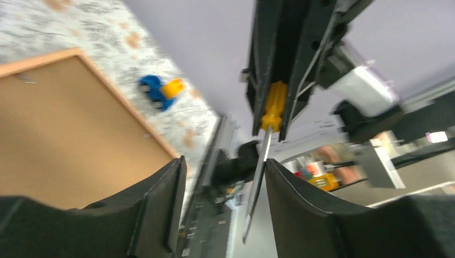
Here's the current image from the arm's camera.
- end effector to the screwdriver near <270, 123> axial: 35 millimetres
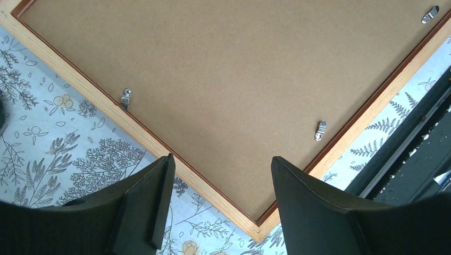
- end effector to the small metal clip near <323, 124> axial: 82 millimetres
